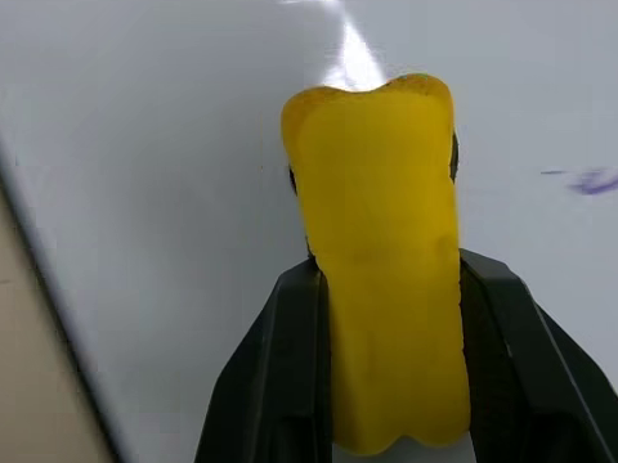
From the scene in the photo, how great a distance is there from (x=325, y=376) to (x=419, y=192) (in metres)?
0.034

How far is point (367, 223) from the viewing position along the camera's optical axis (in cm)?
8.4

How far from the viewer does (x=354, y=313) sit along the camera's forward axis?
0.083 metres

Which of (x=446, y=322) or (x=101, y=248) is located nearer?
(x=446, y=322)

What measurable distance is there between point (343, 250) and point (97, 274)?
0.068 meters

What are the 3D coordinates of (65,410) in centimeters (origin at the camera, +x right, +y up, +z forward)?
(-5.7, -4.2, 12.1)

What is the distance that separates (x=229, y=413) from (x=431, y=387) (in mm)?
34

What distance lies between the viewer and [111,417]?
0.390 feet

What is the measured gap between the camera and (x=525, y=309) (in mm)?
72

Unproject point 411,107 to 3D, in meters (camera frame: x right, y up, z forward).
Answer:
(0.017, 0.021, 0.085)

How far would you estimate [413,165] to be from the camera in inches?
3.33

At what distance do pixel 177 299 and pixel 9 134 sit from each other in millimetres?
60

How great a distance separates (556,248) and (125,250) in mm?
100

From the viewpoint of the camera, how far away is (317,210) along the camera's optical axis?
8.8 cm

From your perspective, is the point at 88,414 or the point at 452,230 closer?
the point at 452,230

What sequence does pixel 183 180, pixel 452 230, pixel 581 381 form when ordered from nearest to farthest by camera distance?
1. pixel 581 381
2. pixel 452 230
3. pixel 183 180

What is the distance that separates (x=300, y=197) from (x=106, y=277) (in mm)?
58

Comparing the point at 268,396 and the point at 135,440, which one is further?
the point at 135,440

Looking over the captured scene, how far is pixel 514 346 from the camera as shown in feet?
0.217

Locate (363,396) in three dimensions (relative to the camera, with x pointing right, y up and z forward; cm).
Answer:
(0.9, -2.7, 8.3)

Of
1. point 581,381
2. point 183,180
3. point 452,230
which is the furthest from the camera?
point 183,180

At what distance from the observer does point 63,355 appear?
124mm

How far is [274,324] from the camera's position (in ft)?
0.242
